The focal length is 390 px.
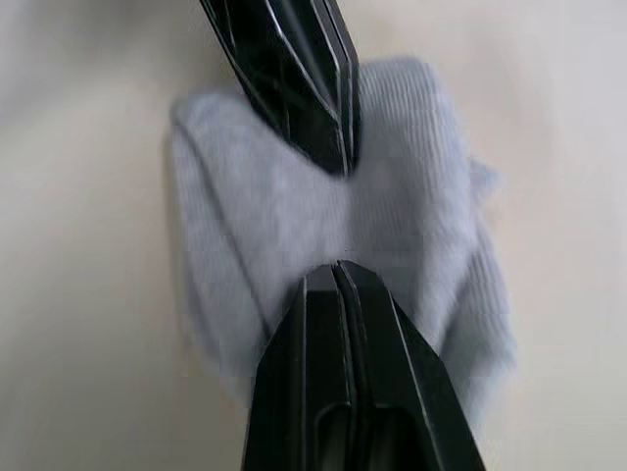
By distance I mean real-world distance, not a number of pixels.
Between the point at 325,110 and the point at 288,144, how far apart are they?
0.013 metres

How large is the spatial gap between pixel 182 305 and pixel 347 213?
0.045m

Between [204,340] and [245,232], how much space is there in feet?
0.083

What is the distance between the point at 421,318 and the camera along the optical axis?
7.8cm

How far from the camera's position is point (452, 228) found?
8.1 centimetres

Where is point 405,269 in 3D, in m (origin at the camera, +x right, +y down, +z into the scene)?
(0.020, 0.008, 0.085)

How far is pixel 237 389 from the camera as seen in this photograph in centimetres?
7.8

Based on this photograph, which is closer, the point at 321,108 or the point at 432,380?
the point at 432,380

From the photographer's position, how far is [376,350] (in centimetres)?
6.3

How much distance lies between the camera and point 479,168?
0.345 feet

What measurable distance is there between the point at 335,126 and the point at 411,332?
53 millimetres

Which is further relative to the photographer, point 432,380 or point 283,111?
point 283,111

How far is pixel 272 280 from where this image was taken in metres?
0.087

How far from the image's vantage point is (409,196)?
0.089 metres

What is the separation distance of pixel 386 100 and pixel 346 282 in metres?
0.051

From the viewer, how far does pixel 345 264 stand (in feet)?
0.290

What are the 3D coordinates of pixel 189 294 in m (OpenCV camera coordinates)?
(-0.027, 0.014, 0.084)

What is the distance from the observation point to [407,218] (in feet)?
0.291

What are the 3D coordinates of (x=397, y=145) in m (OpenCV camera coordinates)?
(0.021, -0.022, 0.095)

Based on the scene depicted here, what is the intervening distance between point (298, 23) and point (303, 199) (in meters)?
0.041
